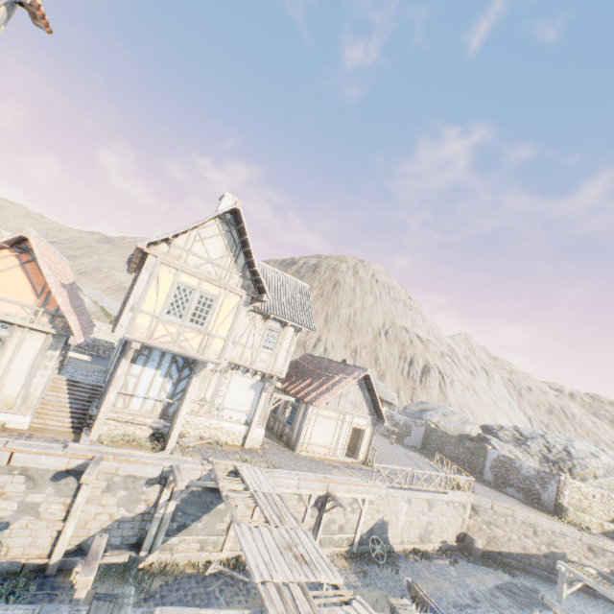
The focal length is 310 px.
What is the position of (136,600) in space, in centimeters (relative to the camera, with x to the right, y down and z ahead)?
(-520, 896, 938)

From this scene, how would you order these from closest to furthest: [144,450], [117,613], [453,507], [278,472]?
[117,613] → [144,450] → [278,472] → [453,507]

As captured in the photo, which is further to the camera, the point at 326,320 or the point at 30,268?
the point at 326,320

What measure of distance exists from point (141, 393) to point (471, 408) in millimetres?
66800

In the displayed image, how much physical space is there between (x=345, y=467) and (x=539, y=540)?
15.0 metres

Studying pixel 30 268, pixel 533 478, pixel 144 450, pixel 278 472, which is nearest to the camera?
pixel 30 268

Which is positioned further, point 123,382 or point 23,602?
point 123,382

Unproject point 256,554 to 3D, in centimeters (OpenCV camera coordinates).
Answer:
(-124, 609, 757)

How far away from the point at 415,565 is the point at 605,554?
14939 millimetres

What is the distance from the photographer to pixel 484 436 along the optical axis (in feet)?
109

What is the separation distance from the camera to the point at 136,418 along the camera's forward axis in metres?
12.5

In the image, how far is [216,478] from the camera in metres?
11.4

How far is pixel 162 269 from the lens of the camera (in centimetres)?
1112

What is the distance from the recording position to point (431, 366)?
6800 cm

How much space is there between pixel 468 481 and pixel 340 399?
37.0ft

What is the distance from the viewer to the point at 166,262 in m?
11.1

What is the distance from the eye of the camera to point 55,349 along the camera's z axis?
11.0 m

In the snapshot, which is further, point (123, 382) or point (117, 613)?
point (123, 382)

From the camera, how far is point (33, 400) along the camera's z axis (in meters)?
10.7

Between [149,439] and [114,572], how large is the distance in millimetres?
4097

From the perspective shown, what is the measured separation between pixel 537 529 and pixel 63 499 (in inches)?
1087

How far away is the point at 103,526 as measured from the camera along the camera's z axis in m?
10.2

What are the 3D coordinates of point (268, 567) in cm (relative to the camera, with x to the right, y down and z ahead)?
(-91, 613, 722)
